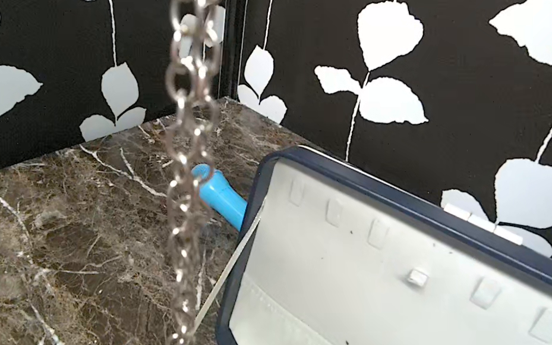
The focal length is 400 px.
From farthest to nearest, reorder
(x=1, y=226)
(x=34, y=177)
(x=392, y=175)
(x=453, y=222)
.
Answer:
(x=392, y=175), (x=34, y=177), (x=1, y=226), (x=453, y=222)

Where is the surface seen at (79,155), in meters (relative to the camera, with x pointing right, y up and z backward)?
(-0.321, 0.024, -0.601)

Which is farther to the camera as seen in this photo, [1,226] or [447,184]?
[447,184]

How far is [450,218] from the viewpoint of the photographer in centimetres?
24.0

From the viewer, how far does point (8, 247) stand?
0.430m

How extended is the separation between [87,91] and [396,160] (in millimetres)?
522

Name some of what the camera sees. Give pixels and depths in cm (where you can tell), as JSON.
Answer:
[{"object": "chain", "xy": [195, 28]}, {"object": "blue cylinder", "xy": [218, 197], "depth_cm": 52.4}]

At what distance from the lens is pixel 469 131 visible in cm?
61.5

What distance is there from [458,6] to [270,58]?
32.9cm

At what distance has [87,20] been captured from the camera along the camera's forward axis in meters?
0.579

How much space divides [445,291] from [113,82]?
0.601m

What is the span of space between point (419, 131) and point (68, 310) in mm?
536

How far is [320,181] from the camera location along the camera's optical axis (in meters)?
0.269

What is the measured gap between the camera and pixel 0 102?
52.7 centimetres

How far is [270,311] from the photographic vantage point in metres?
0.310

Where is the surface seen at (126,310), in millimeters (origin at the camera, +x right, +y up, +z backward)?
(-158, -136, -403)

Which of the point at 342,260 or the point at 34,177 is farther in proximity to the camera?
the point at 34,177

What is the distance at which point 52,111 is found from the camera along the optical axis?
597 millimetres
